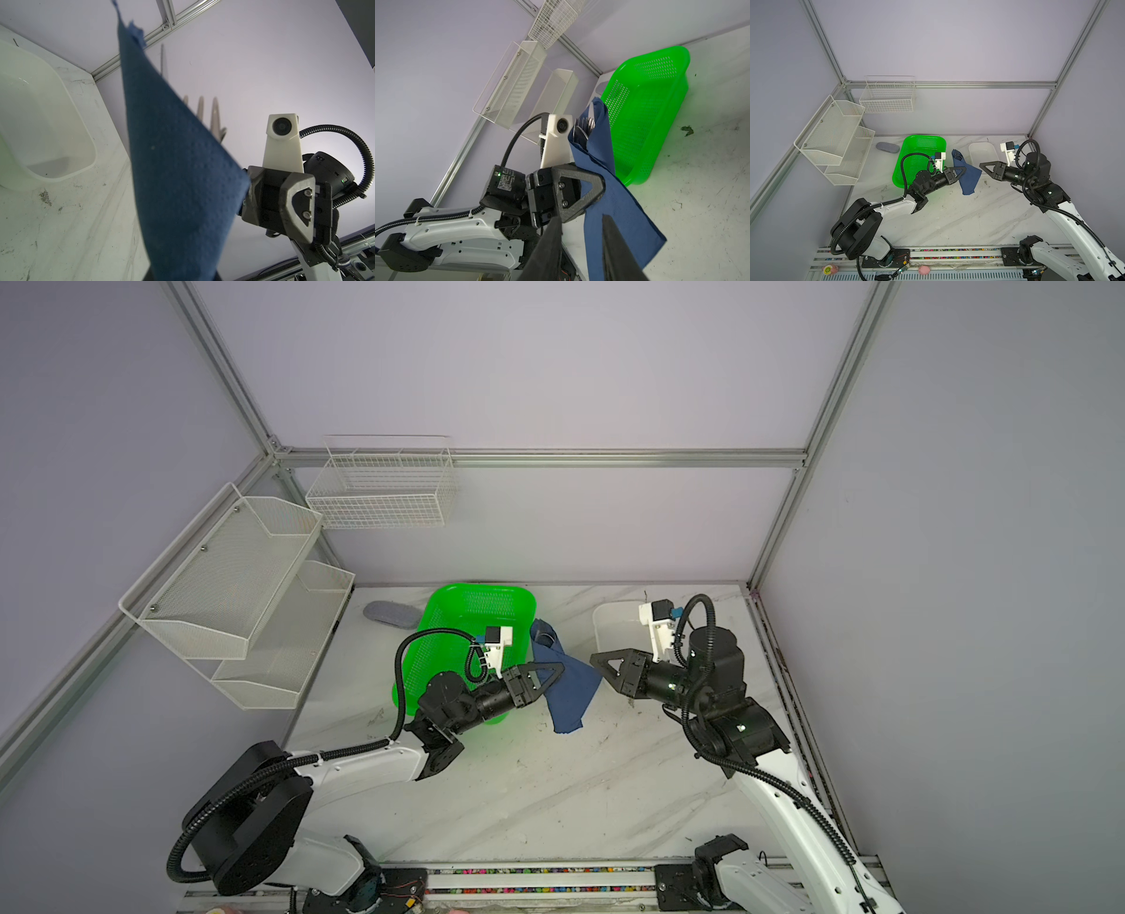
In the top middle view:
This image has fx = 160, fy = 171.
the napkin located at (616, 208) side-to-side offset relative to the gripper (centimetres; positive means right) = 3.6
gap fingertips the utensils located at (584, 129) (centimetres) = 11.8
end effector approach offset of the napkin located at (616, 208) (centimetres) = 4.3
